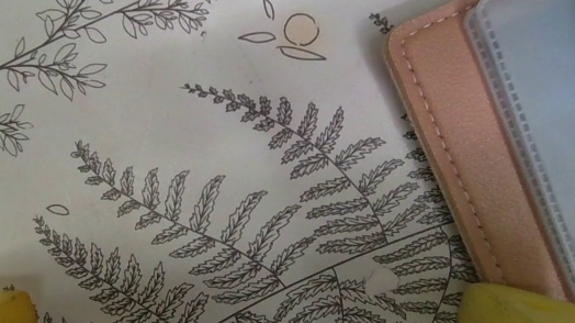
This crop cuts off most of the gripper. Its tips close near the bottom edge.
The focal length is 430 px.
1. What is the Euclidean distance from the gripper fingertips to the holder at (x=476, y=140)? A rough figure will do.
60 mm
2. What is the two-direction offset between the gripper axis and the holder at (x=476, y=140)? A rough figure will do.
47 mm to the right; 36 mm up
